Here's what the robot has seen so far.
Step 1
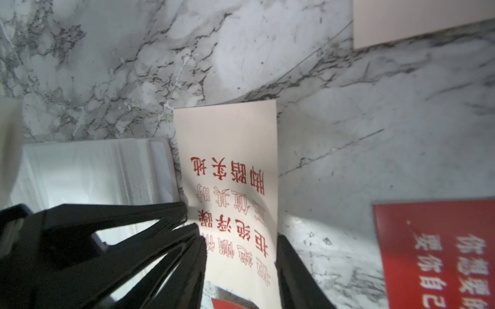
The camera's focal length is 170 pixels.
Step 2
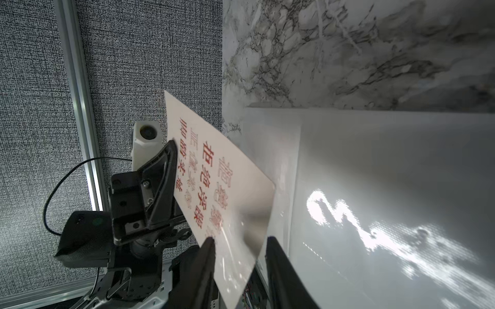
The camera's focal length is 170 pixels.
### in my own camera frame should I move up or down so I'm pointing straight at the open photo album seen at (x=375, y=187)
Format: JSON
{"answer": "up"}

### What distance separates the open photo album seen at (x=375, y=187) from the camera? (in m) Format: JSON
{"answer_m": 0.112}

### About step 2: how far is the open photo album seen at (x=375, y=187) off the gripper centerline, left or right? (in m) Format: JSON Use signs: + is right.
{"right_m": 0.086}

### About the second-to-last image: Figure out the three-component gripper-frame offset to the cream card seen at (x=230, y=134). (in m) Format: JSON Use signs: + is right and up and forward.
{"right_m": -0.008, "up_m": 0.043, "forward_m": 0.049}

